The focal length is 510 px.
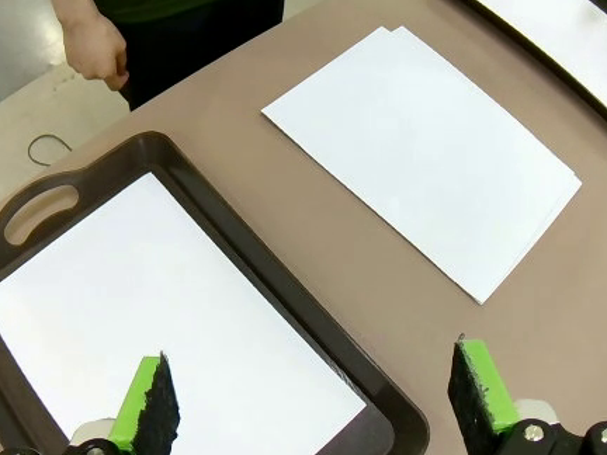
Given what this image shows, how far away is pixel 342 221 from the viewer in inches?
19.00

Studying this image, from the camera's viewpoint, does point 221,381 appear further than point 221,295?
No

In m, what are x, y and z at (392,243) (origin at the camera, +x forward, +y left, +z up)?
(0.477, -0.085, -0.016)

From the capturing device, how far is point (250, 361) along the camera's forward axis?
0.42m

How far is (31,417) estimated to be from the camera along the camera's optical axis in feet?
1.23

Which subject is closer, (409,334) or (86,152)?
(409,334)

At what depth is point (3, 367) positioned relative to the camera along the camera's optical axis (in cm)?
38.8

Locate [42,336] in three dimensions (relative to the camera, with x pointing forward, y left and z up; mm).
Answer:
(404, 230, -99)

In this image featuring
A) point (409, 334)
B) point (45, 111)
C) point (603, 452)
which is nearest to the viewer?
point (603, 452)

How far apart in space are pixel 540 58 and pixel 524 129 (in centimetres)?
12.1

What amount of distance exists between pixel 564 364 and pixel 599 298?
8.8 centimetres

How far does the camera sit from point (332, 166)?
1.663ft

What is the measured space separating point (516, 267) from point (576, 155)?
183mm

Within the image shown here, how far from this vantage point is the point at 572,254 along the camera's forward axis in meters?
0.49

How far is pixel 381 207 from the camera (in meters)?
0.49

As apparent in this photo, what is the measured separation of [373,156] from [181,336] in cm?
26.0

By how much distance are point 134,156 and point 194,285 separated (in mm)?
142

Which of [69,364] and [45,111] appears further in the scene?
[45,111]

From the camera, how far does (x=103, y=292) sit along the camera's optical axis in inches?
16.81

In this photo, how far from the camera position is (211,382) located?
405 mm

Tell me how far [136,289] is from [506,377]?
1.132 ft

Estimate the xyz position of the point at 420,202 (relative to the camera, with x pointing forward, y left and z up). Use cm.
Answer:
(49.9, -11.7, 2.4)

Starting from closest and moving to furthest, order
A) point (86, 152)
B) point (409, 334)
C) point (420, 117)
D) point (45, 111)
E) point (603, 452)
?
point (603, 452)
point (409, 334)
point (86, 152)
point (420, 117)
point (45, 111)
